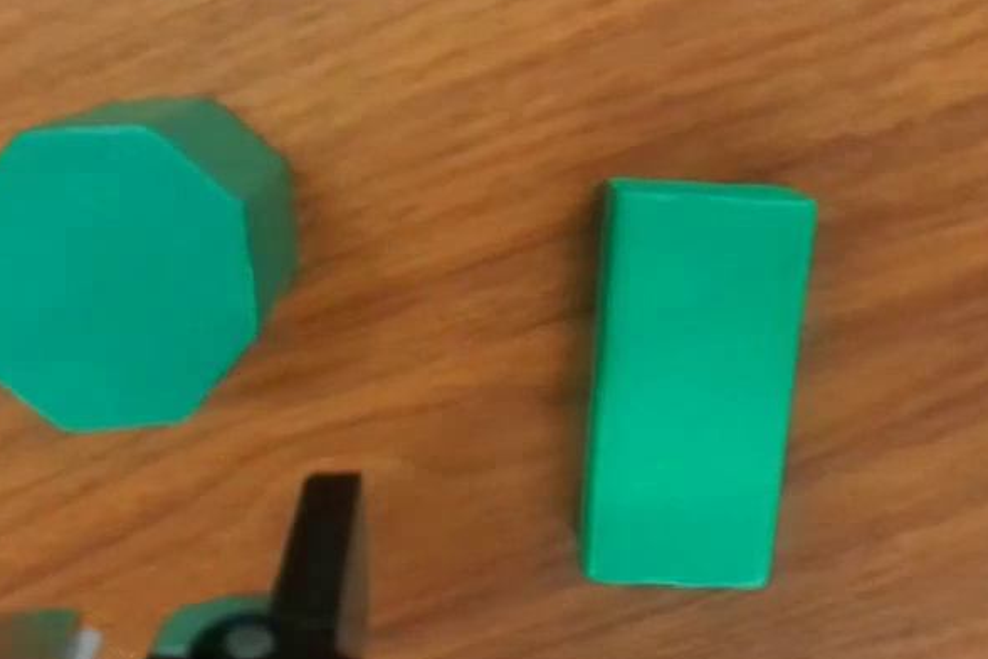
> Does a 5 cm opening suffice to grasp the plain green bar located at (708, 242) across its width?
Yep
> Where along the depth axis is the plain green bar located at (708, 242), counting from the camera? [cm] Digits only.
18.0
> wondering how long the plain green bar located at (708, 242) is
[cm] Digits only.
6.4
